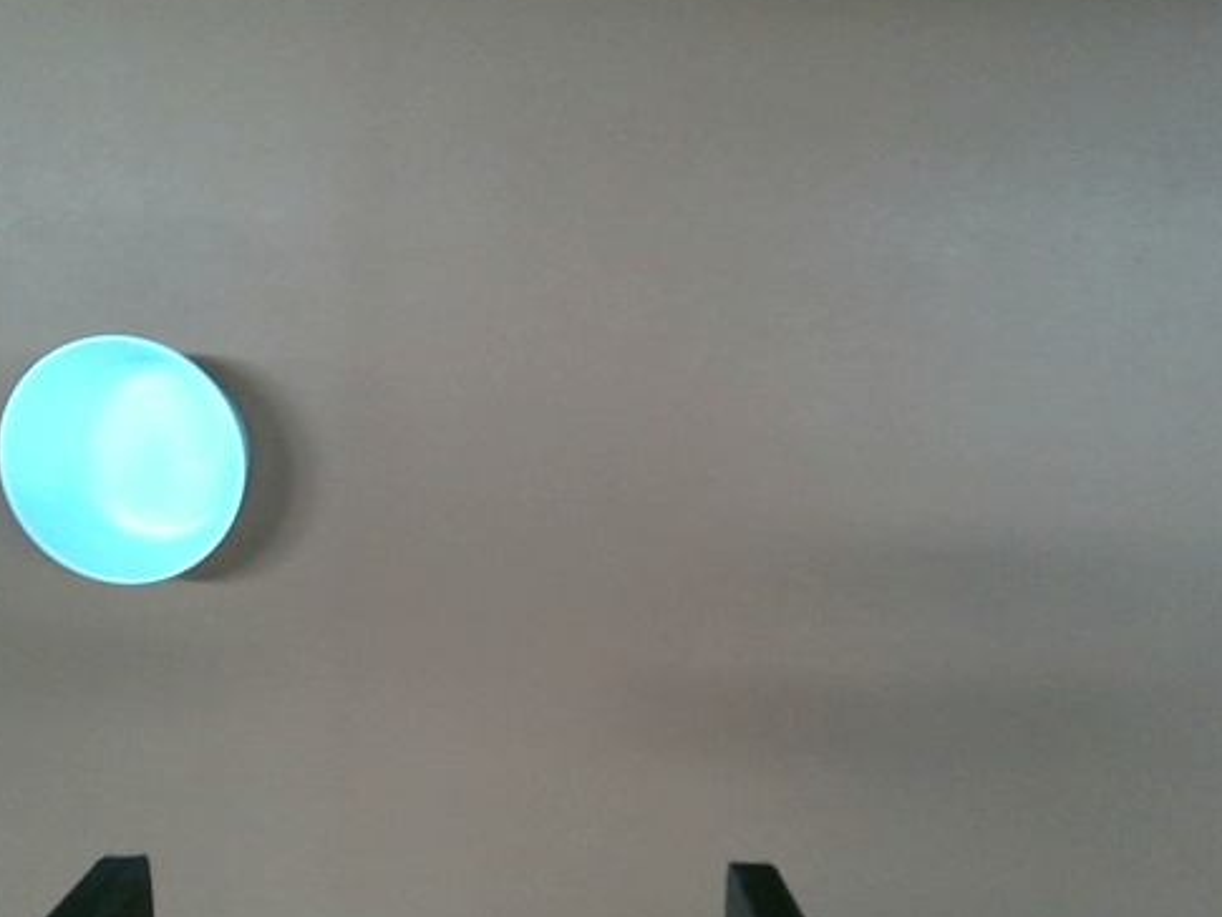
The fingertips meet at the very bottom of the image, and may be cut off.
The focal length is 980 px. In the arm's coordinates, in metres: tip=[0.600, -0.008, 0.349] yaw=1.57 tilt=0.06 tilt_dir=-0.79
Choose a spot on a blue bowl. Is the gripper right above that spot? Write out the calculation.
Blue bowl: at (122, 449)
Spot straight below the gripper: (515, 538)
Error right in the image ≈ -0.202 m
Error up in the image ≈ 0.048 m
Image right, in the arm's axes = (cos(yaw), sin(yaw)) = (cos(1.57), sin(1.57)) = (0.001, 1.000)
Image up, in the arm's axes = (-sin(yaw), cos(yaw)) = (-1.000, 0.001)
Move = error right × image right + error up × image up = -0.202 × (0.001, 1.000) + 0.048 × (-1.000, 0.001) = (-0.048, -0.202) m
Goal = tip + move = (0.600, -0.008) + (-0.048, -0.202) = (0.552, -0.210) m
Length of the move = √((-0.048)² + (-0.202)²) = 0.208 m
Lined up (within 0.02 m)? 0.208 ≥ 0.02, so no
